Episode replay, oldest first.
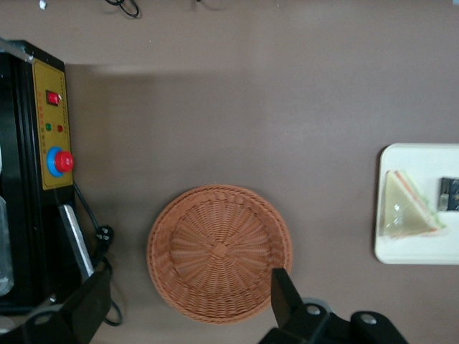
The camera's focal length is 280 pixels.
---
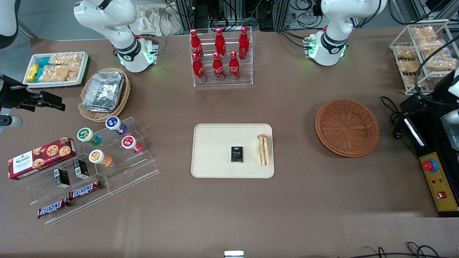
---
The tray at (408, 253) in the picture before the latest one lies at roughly 0.621 m from the camera.
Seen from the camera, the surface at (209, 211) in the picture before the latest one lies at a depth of 0.595 m.
